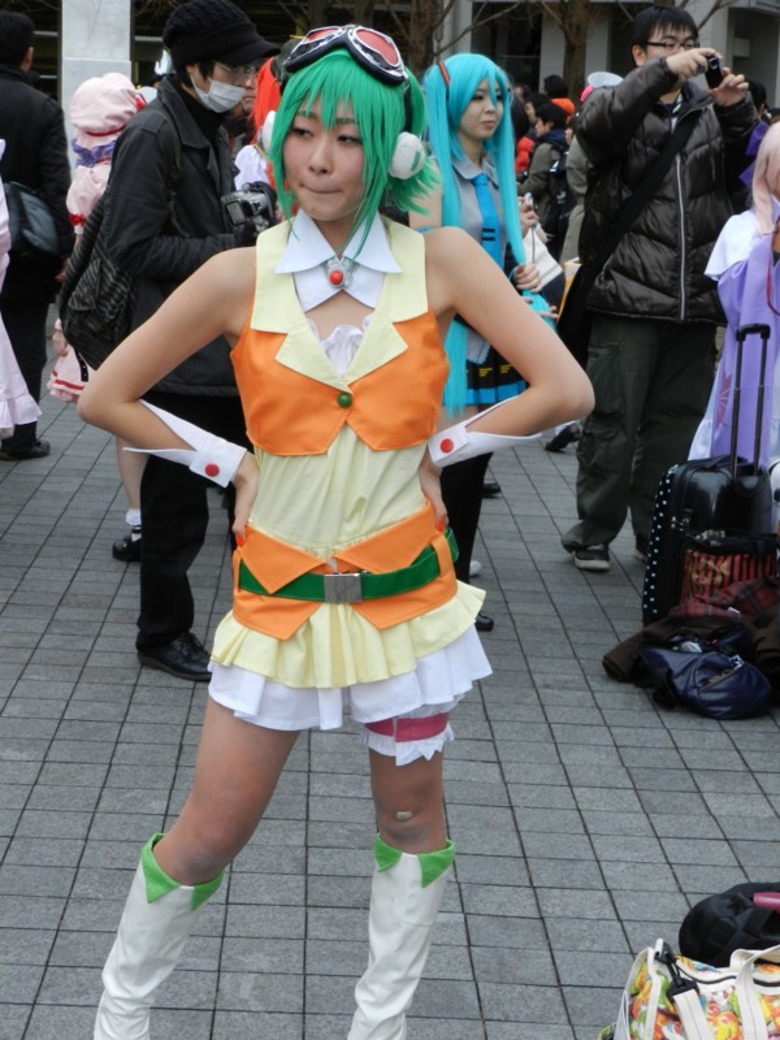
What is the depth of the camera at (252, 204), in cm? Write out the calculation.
Edge pixels: (223, 207), (276, 207)
Actual span ≈ 13.1 cm
Span in pixels = 276 − 223 = 53 px
Focal length ≈ 1800 px
Distance = focal length × actual span / span in pixels = 1800 × 13.1 / 53 = 444.9 cm
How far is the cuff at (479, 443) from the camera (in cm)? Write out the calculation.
Edge pixels: (435, 467), (541, 432)
Actual span ≈ 15.1 cm
Span in pixels = √((541 − 435)² + (467 − 432)²) = 112 px
Distance = focal length × actual span / span in pixels = 1800 × 15.1 / 112 = 242.7 cm
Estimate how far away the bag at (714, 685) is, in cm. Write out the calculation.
Edge pixels: (641, 661), (771, 698)
Actual span ≈ 35.1 cm
Span in pixels = √((771 − 641)² + (698 − 661)²) = 135 px
Distance = focal length × actual span / span in pixels = 1800 × 35.1 / 135 = 468.0 cm
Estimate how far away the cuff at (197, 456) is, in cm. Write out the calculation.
Edge pixels: (127, 448), (229, 485)
Actual span ≈ 14.6 cm
Span in pixels = √((229 − 127)² + (485 − 448)²) = 109 px
Distance = focal length × actual span / span in pixels = 1800 × 14.6 / 109 = 241.1 cm
